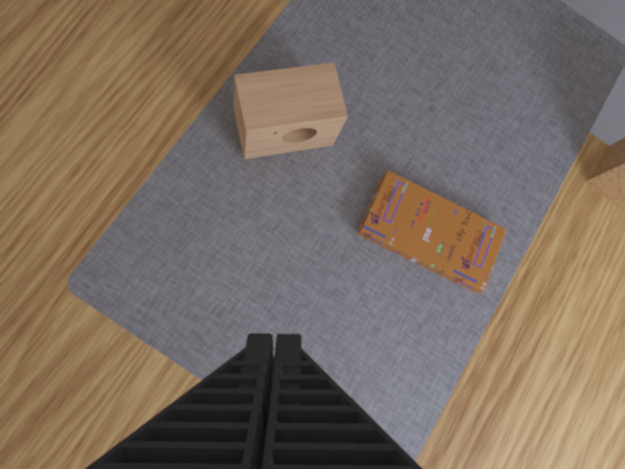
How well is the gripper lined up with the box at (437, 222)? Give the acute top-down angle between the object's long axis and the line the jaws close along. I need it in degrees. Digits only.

24

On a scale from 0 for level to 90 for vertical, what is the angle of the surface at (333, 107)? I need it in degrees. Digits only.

0

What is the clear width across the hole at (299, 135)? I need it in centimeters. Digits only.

3

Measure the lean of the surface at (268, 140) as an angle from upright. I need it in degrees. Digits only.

0

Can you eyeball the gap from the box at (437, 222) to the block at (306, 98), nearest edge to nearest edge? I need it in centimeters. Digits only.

5

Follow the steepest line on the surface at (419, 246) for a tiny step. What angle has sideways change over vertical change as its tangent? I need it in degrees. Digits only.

90

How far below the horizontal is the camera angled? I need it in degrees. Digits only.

75

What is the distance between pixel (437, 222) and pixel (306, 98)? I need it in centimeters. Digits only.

15

